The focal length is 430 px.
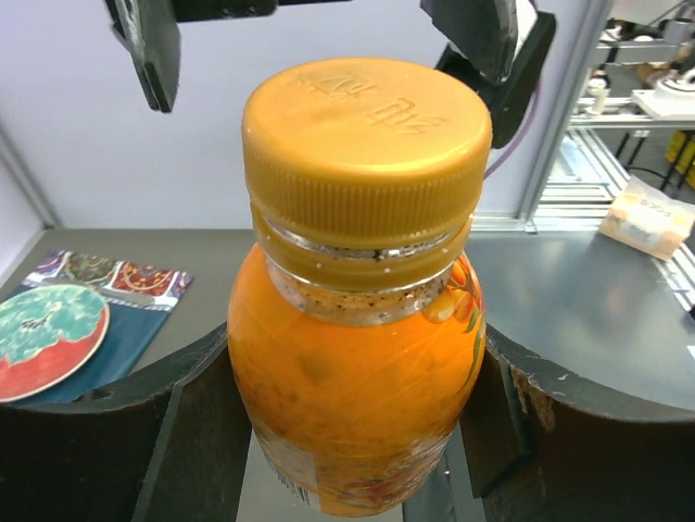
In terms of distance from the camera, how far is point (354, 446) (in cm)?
8.6

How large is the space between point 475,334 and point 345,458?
0.126ft

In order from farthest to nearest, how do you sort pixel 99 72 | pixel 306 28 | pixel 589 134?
pixel 589 134 > pixel 99 72 > pixel 306 28

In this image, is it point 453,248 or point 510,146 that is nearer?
point 453,248

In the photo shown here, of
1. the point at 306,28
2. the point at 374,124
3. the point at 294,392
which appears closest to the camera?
the point at 374,124

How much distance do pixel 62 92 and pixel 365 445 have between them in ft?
2.916

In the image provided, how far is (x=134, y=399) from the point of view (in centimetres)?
7.1

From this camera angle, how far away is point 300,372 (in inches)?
3.18

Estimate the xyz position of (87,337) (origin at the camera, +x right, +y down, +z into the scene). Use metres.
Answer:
(-0.421, 0.120, 0.665)

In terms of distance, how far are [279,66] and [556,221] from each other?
24.76 inches

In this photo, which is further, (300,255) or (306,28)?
(306,28)

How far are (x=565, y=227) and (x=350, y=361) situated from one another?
91.5 centimetres

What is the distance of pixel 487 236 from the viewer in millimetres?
862

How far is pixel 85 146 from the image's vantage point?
80.4cm

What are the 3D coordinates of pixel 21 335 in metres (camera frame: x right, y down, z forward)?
(-0.533, 0.118, 0.673)

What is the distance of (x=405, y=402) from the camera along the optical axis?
0.272ft

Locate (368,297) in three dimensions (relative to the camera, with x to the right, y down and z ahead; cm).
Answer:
(0.3, 0.6, 7.2)

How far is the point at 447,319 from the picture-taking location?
8.5 cm

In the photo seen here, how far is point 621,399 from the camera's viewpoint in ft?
0.231

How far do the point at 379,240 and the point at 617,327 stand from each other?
0.779 m

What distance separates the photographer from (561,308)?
72.8 cm

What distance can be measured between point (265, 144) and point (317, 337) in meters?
0.037

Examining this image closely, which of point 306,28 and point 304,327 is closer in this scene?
point 304,327
